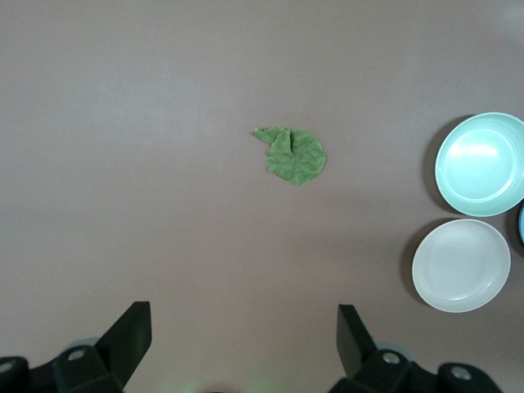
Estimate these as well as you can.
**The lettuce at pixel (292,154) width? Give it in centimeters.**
11.1 cm

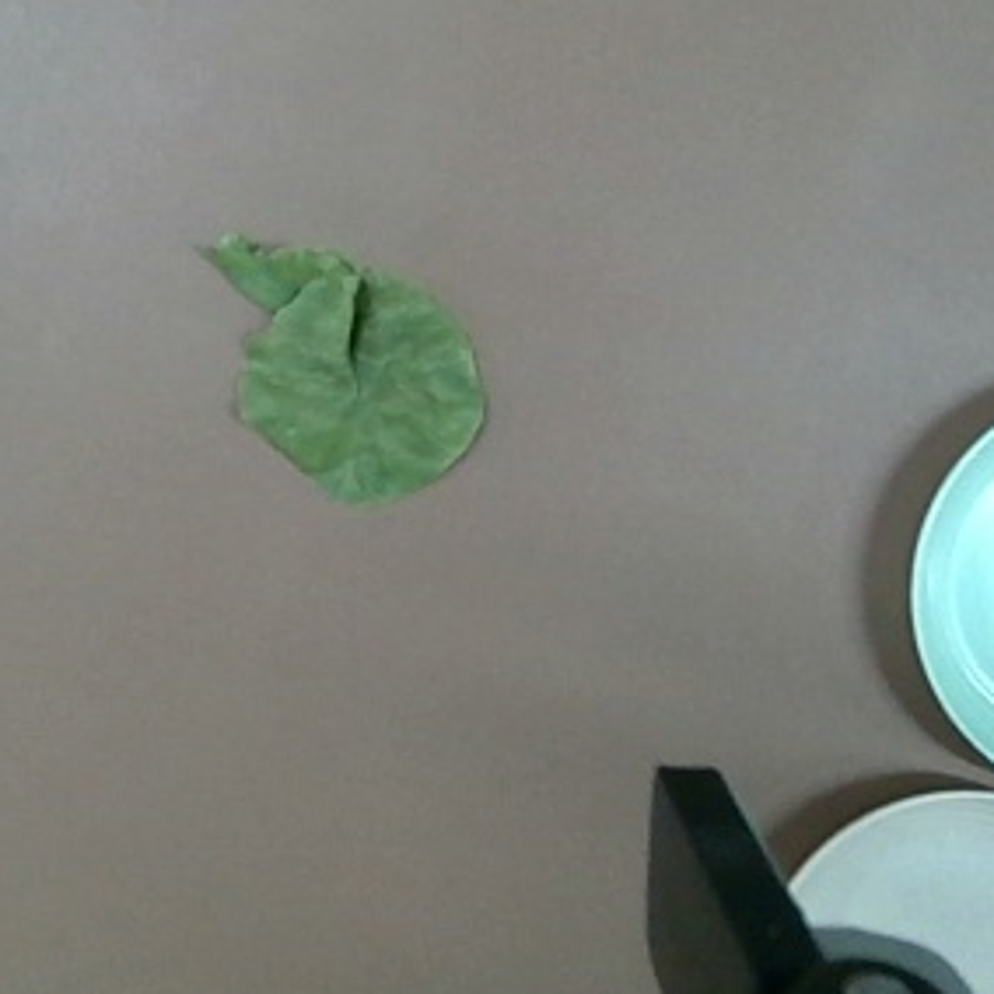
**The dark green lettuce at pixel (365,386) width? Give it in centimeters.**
11.2 cm

